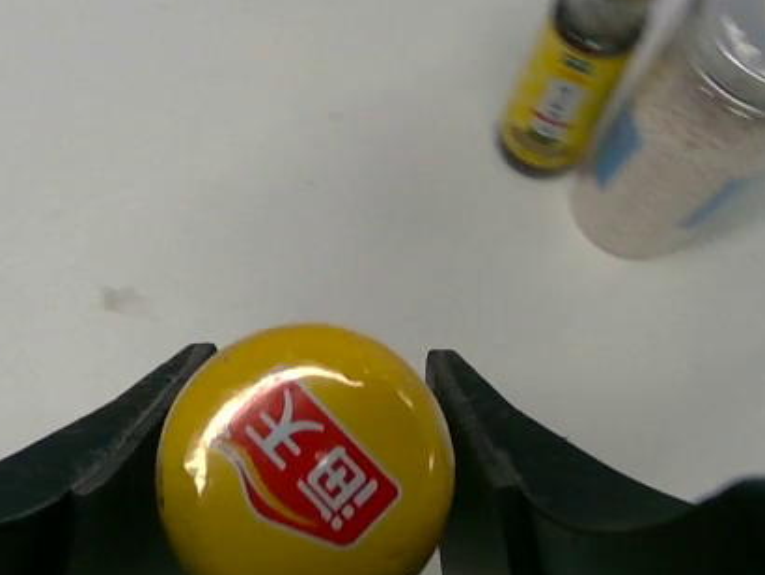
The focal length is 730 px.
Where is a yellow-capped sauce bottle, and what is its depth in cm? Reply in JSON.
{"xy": [592, 30], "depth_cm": 26.0}
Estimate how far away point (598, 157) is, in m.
0.317
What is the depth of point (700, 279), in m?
0.345
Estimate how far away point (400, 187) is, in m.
0.361
